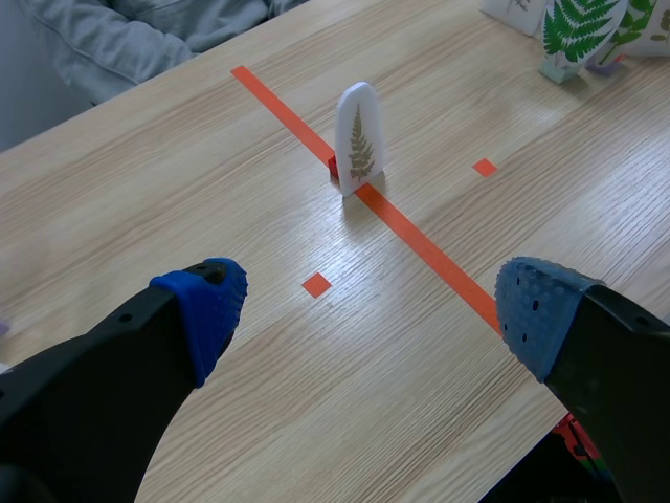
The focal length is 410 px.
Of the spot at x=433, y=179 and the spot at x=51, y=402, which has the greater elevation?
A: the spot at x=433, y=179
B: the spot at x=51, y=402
B

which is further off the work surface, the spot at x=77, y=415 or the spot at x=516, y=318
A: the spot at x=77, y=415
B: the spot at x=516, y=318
A

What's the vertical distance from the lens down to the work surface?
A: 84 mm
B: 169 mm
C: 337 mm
C

